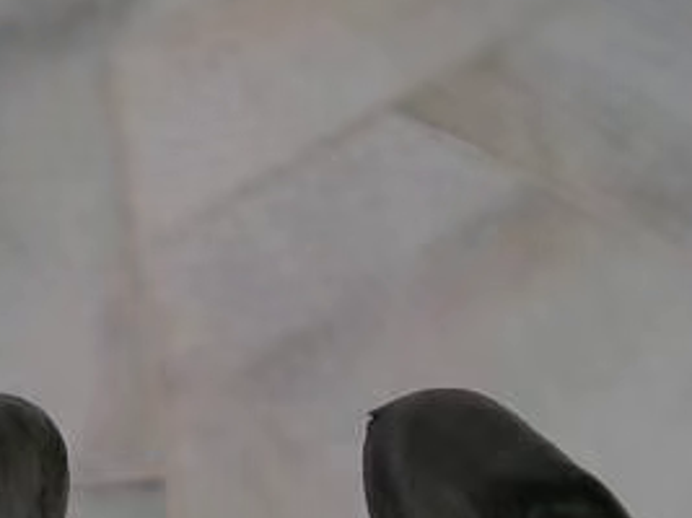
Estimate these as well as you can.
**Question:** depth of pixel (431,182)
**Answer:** I'd say 691 mm.

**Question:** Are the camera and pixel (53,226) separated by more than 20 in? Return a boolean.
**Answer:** True

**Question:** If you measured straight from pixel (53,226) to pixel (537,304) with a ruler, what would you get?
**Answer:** About 311 mm, straight-line.

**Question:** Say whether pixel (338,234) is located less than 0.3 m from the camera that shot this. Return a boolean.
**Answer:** False

